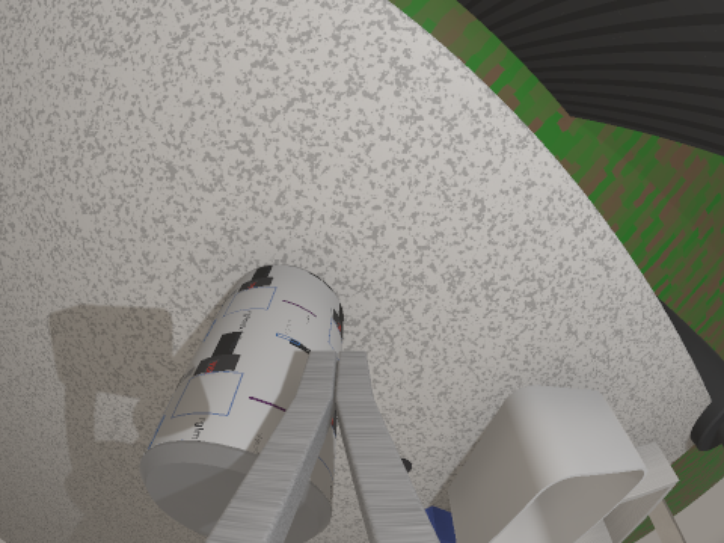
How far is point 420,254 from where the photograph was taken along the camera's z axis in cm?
19.5

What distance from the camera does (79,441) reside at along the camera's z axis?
0.28 m

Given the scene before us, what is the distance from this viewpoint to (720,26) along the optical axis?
0.25 meters

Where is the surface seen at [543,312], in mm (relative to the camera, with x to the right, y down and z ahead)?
(108, 25, 212)

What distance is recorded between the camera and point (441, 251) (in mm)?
195

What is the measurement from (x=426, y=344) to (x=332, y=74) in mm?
154

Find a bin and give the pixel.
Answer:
(537, 457)

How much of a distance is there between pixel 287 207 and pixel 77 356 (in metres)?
0.21

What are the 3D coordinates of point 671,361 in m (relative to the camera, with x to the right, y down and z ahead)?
(0.251, 0.073, 0.235)

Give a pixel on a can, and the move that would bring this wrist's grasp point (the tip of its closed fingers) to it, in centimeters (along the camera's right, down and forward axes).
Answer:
(245, 400), offset (-2.8, 0.9, -1.7)

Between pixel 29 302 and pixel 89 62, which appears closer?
pixel 89 62

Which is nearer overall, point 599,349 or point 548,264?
point 548,264

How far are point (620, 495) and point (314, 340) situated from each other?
0.24 meters

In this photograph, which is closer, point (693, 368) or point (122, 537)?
point (693, 368)

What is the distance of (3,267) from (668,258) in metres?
1.84

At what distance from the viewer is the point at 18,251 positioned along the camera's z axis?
0.19 m

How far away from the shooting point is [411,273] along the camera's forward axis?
0.657 feet

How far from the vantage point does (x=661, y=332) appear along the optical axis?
222mm

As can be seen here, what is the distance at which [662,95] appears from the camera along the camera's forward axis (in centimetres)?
50.0
